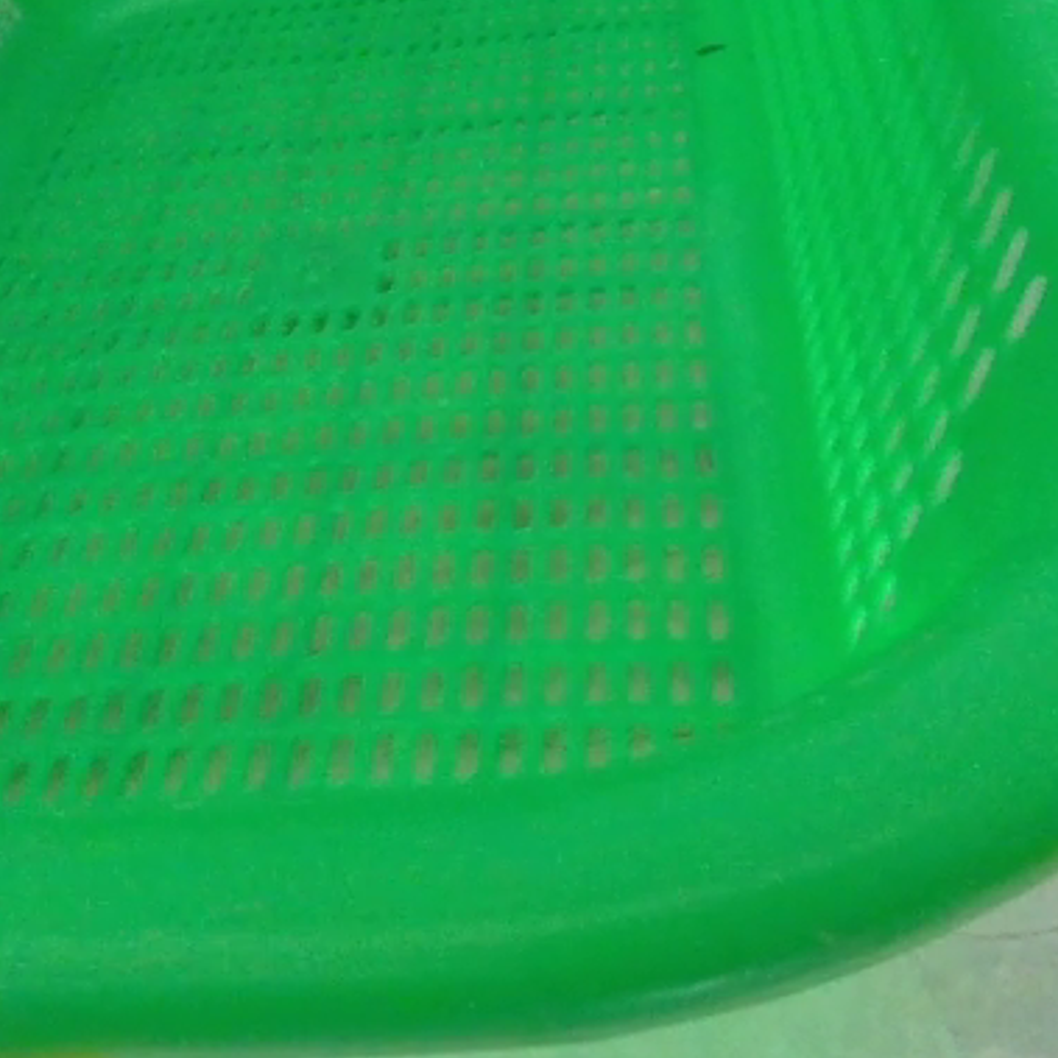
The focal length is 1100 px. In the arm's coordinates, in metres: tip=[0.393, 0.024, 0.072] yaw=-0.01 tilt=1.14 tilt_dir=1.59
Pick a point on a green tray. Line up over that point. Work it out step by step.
Green tray: pixel (1020, 741)
Where the gripper would land: (660, 990)
Error right in the picture ≈ 0.024 m
Error up in the picture ≈ 0.002 m
Picture right, in the arm's axes = (cos(yaw), sin(yaw)) = (cos(-0.01), sin(-0.01)) = (1.000, -0.010)
Picture up, in the arm's axes = (-sin(yaw), cos(yaw)) = (0.010, 1.000)
Move = error right × picture right + error up × picture up = 0.024 × (1.000, -0.010) + 0.002 × (0.010, 1.000) = (0.024, 0.002) m
Goal = tip + move = (0.393, 0.024) + (0.024, 0.002) = (0.417, 0.026) m
Distance to move = √(0.024² + 0.002²) = 0.024 m
Lined up to begin with (within 0.02 m)? 0.024 ≥ 0.02, so no
